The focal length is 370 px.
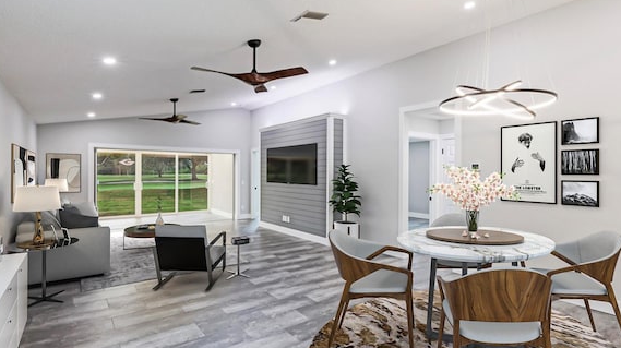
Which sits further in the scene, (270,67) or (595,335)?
(270,67)

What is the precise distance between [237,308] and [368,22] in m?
3.29

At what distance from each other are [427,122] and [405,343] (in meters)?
6.15

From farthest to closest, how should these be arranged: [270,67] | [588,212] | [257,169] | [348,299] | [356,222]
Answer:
[257,169] > [356,222] > [270,67] > [588,212] > [348,299]

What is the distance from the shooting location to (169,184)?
1146 cm

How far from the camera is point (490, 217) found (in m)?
4.56

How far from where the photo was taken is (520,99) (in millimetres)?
4277

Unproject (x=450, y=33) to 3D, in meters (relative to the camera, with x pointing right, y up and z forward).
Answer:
(1.77, 1.78, 4.58)

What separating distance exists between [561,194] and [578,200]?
0.17m

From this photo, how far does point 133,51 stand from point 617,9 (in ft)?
15.8

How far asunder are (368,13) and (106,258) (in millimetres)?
4335

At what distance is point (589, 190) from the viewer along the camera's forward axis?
3676 mm

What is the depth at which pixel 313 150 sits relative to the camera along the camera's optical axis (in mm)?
7239

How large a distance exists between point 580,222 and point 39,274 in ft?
19.6

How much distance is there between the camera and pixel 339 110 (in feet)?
22.9

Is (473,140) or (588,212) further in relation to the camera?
(473,140)

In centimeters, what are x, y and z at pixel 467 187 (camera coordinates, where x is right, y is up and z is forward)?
(122, -10, 282)

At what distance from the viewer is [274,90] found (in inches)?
305

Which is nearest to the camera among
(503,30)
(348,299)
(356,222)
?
(348,299)

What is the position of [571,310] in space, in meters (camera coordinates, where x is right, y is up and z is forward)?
(2.60, -1.36, 3.60)

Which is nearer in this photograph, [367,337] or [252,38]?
[367,337]

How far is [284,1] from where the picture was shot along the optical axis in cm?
318

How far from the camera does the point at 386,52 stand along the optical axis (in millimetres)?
5293
